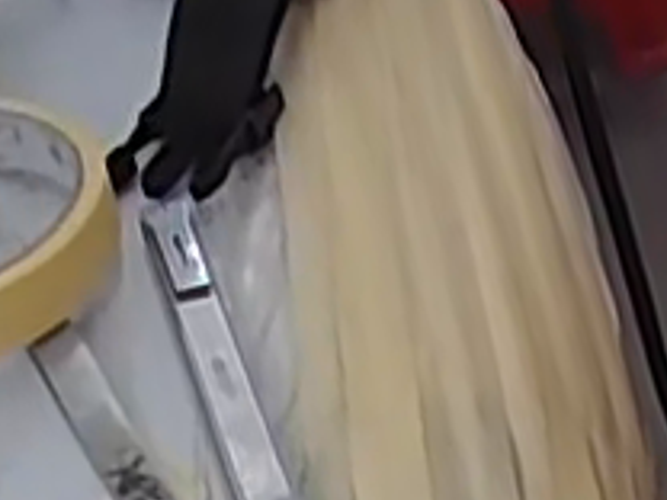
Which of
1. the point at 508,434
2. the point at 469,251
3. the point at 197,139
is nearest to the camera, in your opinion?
the point at 508,434

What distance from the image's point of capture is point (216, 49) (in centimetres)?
43.6

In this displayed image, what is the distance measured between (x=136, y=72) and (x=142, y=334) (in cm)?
15.9

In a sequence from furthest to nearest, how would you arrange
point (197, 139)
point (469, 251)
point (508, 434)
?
1. point (197, 139)
2. point (469, 251)
3. point (508, 434)

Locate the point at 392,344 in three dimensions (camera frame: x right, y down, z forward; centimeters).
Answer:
(1.2, 1.9, 35.5)

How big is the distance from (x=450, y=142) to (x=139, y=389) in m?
0.10

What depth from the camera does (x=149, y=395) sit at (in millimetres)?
360

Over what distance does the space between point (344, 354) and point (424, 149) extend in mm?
74

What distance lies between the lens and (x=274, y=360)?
364 mm

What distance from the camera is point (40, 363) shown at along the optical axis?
0.36 metres

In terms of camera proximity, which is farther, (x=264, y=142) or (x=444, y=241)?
(x=264, y=142)

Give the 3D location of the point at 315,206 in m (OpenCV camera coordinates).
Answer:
(-0.004, -0.009, 0.392)

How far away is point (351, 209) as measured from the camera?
0.39 metres

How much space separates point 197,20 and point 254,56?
0.066 ft

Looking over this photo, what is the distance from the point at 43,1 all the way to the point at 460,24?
0.11m

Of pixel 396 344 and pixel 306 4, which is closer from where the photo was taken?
pixel 396 344

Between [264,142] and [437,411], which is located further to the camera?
[264,142]

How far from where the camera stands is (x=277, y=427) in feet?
1.14

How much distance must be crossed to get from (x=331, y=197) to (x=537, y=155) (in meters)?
0.06

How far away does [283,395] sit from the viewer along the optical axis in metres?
0.35

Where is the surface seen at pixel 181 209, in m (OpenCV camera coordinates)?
(-0.033, -0.009, 0.400)

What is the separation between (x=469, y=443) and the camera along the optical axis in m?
0.34

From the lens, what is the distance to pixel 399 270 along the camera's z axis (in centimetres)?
37.1
